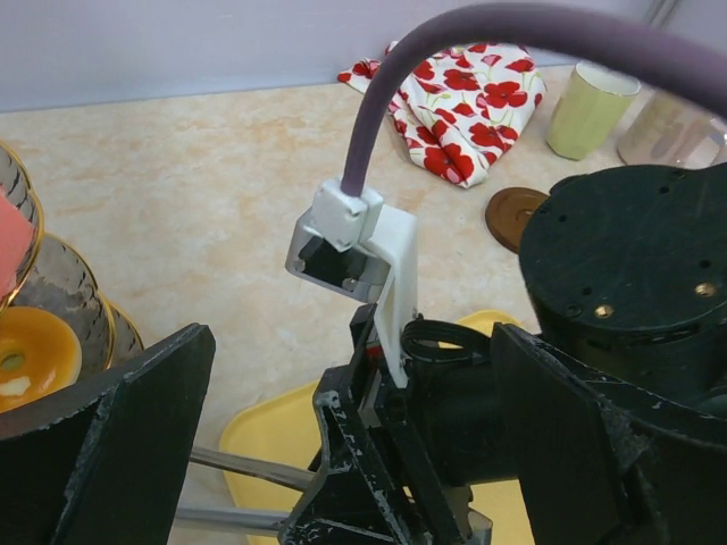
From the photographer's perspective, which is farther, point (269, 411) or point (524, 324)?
point (524, 324)

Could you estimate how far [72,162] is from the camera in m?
0.551

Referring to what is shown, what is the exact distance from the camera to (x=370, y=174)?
0.614 meters

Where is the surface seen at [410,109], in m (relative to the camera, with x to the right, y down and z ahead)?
(0.064, -0.222, 0.669)

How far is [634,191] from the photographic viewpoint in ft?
0.446

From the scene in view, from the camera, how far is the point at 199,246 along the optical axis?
1.657 feet

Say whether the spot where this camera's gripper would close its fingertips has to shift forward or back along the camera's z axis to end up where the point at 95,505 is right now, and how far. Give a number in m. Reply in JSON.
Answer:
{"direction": "back", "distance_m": 0.070}

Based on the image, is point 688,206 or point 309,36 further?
point 309,36

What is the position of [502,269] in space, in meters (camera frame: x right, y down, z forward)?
(0.154, -0.003, 0.548)

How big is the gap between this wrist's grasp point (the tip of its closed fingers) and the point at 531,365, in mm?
54

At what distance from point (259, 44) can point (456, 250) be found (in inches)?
15.58

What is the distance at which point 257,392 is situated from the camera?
0.421 m

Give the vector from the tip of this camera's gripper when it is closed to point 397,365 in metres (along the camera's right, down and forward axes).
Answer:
(0.017, 0.016, 0.038)

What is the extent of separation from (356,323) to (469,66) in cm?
64.9

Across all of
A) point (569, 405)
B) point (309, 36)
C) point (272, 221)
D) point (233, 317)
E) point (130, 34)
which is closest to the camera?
point (569, 405)

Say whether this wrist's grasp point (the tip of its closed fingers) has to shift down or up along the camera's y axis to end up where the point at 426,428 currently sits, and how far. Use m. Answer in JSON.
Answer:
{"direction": "down", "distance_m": 0.042}

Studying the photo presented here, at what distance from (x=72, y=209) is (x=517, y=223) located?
0.499 m

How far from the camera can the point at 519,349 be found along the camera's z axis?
12.6 centimetres

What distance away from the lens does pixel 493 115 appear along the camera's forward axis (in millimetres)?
702

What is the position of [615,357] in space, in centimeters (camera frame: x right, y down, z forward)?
(6.3, 2.1, 12.4)

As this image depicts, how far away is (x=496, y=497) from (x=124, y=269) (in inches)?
15.60

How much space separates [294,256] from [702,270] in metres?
0.126

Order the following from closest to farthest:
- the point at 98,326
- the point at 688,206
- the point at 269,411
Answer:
the point at 688,206, the point at 98,326, the point at 269,411

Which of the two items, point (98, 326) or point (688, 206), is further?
point (98, 326)

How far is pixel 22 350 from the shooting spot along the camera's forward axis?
0.269 m

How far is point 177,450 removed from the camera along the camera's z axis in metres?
0.118
